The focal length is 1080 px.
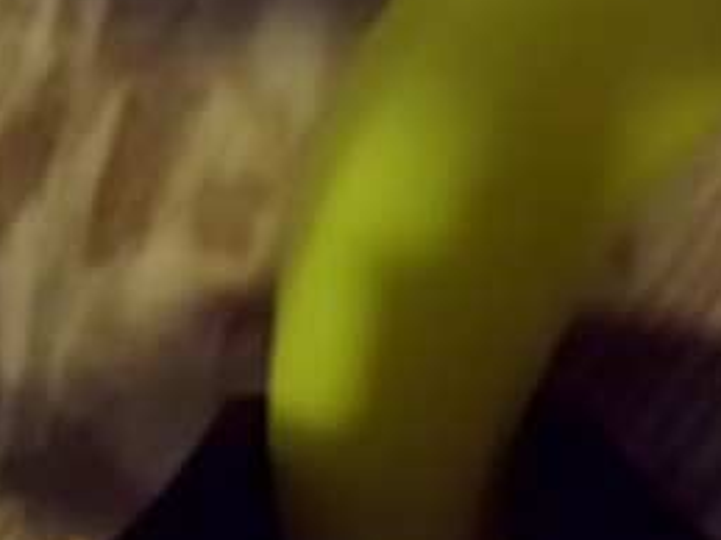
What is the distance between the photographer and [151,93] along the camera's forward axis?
15.7cm

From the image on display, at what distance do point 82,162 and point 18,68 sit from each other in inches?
0.72

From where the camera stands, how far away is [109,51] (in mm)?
156

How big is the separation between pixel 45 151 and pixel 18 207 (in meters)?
0.012

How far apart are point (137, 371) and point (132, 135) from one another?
40 mm

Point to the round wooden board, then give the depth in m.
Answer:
(4, 107), 0.163 m

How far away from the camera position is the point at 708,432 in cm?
14.9

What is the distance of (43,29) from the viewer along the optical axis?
0.516 ft

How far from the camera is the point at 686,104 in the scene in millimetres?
103

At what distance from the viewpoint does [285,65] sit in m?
0.148

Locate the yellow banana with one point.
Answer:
[560,107]

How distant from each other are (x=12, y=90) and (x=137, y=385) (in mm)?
52

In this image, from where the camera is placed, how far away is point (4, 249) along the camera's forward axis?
0.172 m

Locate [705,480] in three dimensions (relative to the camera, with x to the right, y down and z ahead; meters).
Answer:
(0.051, 0.031, 0.152)

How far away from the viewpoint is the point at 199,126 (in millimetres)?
156

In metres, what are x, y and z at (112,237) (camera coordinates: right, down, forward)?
(-0.039, -0.005, 0.166)
